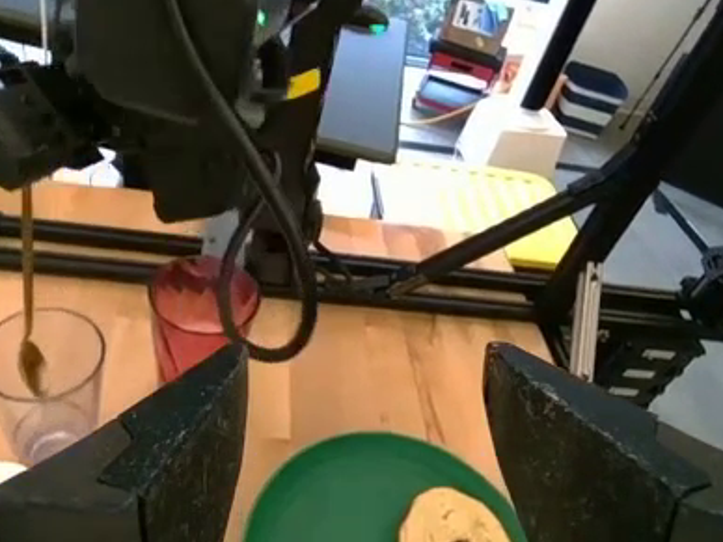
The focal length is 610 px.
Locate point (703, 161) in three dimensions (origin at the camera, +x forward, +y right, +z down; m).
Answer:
(3.283, 1.768, -0.574)

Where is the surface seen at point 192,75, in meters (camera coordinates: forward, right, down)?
(0.187, -0.054, -0.062)

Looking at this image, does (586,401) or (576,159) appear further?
(576,159)

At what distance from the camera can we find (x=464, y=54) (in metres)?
3.201

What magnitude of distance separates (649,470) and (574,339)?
741 millimetres

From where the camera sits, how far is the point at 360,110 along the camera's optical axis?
978 mm

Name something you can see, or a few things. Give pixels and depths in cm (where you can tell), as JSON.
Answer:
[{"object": "clear glass", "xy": [41, 377]}, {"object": "pink cup", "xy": [194, 315], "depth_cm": 46.7}]

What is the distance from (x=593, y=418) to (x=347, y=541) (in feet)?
1.572

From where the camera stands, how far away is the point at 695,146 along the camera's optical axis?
3258mm

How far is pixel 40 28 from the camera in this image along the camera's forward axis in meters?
0.800

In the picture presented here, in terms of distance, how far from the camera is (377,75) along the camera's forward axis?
1.100 meters

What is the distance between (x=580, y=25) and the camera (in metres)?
2.511

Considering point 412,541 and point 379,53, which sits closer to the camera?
point 412,541

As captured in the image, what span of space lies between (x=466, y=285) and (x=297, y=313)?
0.243m

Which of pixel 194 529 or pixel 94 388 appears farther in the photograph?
pixel 94 388

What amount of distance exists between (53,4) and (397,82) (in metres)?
0.580

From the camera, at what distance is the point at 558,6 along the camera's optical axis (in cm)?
257.7

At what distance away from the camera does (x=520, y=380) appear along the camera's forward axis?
0.303ft
